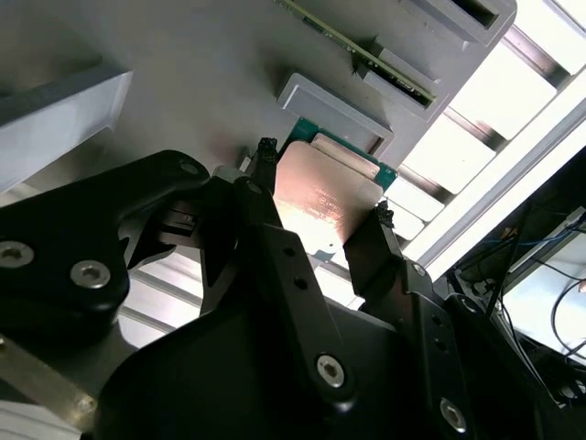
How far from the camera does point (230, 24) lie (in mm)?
163

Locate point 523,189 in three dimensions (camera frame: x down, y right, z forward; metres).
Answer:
(-0.017, 0.135, 0.210)

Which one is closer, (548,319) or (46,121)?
(46,121)

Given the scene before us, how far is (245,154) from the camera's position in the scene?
0.196 meters

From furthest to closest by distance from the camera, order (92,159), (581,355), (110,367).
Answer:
(581,355) → (92,159) → (110,367)

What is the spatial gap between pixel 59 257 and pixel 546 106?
220 millimetres

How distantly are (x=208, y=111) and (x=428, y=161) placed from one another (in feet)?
0.400

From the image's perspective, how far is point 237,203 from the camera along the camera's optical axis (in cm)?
10.1

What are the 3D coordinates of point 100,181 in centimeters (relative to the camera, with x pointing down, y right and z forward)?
(-0.9, -4.5, 8.6)

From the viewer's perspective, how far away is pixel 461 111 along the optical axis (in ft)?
0.614

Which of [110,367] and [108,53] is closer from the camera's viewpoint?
[110,367]

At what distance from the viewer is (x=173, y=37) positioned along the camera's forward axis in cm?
16.7

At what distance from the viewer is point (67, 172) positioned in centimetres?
20.5

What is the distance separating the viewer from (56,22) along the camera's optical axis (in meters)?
0.165

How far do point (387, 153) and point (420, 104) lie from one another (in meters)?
0.038

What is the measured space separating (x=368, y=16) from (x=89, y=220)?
145mm

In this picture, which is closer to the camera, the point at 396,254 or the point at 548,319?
the point at 396,254

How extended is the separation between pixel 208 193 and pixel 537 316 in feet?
4.817

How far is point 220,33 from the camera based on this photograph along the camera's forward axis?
0.165 metres

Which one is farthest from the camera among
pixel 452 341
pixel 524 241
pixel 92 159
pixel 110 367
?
pixel 524 241

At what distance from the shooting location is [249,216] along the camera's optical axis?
95 millimetres

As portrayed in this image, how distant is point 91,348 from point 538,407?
3.68 inches

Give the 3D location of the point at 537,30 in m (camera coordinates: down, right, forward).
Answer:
(-0.087, 0.115, 0.167)
